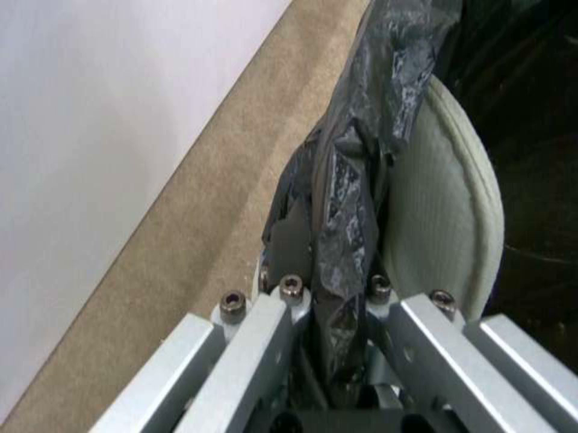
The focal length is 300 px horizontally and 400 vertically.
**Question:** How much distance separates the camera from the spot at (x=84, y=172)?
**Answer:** 343 millimeters

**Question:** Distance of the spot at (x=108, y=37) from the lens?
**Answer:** 293 millimeters

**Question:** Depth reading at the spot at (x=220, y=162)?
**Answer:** 615 millimeters

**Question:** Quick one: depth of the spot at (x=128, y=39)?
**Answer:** 318 millimeters

